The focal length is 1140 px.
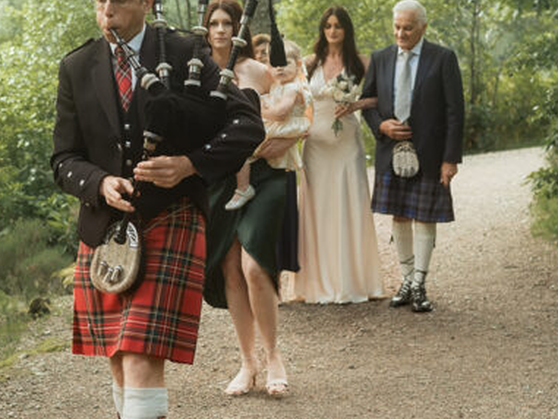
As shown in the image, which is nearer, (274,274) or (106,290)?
(106,290)

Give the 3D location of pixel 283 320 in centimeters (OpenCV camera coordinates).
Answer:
(2, 80, 843)

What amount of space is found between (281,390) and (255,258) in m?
0.75

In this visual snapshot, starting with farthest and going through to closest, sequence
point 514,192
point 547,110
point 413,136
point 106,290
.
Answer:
point 514,192
point 547,110
point 413,136
point 106,290

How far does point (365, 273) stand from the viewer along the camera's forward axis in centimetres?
871

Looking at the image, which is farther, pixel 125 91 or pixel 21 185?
pixel 21 185

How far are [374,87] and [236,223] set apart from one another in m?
2.35

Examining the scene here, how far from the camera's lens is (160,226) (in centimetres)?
417

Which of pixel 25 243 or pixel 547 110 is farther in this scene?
pixel 25 243

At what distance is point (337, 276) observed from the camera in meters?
8.67

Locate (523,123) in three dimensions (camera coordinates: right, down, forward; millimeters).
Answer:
(4953, -1774, 23801)

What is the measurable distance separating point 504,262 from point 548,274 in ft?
2.33

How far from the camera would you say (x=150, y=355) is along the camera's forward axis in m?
4.13

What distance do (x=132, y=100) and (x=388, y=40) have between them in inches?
937

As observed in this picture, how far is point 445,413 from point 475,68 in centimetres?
1862

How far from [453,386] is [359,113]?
2.52 m

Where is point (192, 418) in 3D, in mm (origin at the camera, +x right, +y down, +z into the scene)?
(-469, 1114, 6181)

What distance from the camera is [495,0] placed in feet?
33.9

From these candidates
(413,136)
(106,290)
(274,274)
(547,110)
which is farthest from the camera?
(547,110)

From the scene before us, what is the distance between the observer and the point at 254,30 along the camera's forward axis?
53.5ft

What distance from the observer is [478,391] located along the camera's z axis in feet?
21.3

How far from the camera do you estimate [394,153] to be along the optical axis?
8161 millimetres

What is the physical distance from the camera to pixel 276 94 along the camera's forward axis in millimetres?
7314
